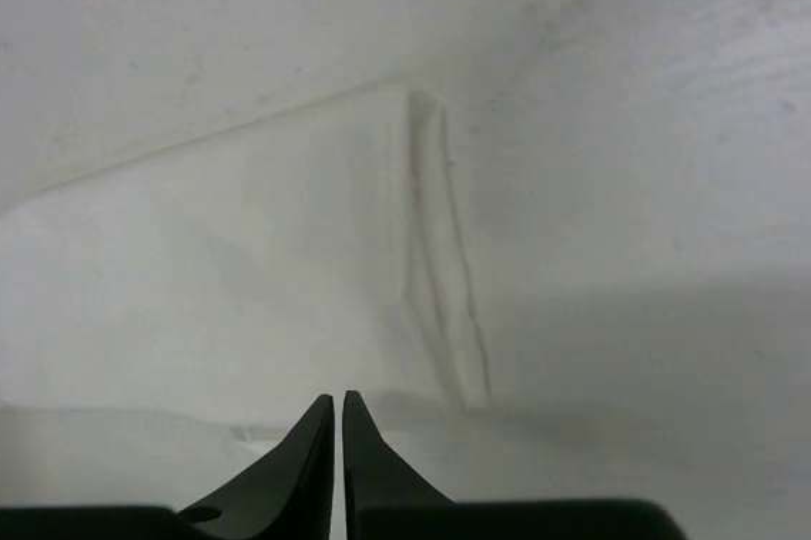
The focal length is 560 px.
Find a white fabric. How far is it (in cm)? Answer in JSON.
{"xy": [233, 277], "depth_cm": 23.7}
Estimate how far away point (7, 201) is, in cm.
33.3
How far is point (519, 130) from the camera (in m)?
0.159
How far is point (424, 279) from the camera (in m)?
0.186
